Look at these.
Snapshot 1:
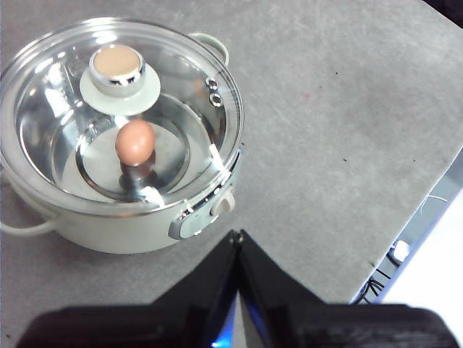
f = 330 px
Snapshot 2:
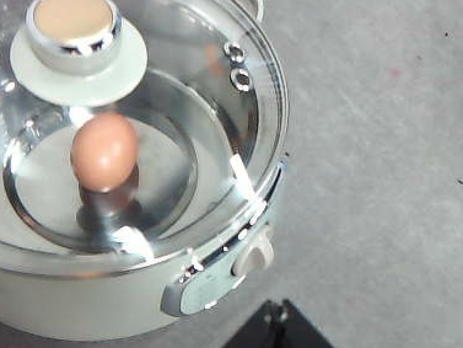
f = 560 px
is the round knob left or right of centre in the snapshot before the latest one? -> left
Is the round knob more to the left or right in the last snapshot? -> left
